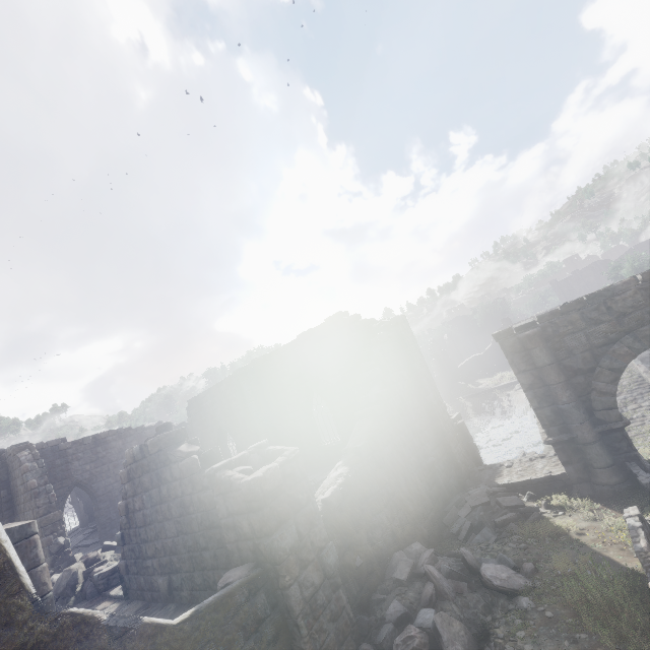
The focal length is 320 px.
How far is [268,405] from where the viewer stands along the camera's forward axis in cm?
1947

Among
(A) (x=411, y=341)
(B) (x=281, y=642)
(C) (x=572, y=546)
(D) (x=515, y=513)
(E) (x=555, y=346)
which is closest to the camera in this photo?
(B) (x=281, y=642)

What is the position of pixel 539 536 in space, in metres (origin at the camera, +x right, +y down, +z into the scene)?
(5.48, 5.40, 8.29)

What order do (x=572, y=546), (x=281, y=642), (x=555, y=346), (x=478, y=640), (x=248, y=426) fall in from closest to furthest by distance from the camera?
(x=281, y=642)
(x=478, y=640)
(x=572, y=546)
(x=555, y=346)
(x=248, y=426)

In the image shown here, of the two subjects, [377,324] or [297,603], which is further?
[377,324]

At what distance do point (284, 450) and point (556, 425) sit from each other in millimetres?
9057

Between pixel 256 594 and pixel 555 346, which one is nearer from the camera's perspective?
pixel 256 594

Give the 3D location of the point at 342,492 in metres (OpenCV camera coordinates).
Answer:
(0.44, 4.10, 7.98)

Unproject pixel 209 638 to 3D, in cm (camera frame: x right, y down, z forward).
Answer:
(-166, 450, 467)

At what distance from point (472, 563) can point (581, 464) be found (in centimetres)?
559

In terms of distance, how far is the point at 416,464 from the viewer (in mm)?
11258

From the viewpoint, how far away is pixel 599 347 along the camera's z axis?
32.6 feet

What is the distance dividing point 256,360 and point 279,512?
1416 centimetres

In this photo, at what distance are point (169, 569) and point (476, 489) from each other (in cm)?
999

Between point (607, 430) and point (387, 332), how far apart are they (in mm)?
7774

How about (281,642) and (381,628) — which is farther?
(381,628)

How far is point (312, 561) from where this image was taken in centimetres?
606

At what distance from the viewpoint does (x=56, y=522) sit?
47.2ft

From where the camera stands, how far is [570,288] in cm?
7756

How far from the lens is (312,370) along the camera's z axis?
1742 cm

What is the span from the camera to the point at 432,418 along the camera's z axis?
13.7 metres

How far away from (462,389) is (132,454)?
137ft

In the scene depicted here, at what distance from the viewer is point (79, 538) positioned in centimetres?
2219
